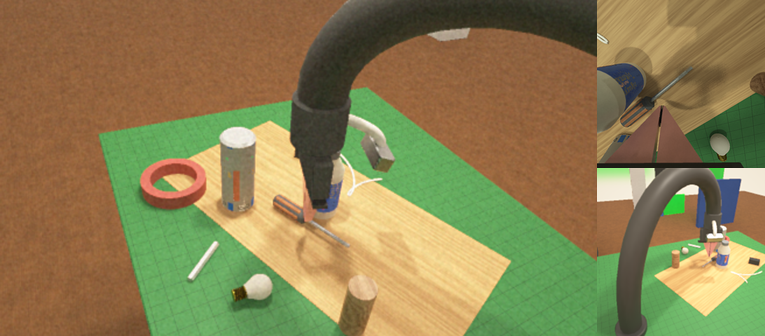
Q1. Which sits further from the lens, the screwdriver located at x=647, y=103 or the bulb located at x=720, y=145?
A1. The bulb.

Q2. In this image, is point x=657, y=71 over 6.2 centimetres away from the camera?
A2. Yes.

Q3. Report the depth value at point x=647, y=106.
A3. Approximately 13.9 centimetres.

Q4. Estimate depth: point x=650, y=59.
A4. Approximately 14.2 centimetres.

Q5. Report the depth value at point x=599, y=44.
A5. Approximately 12.7 centimetres.

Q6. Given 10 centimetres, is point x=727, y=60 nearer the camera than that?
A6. No.

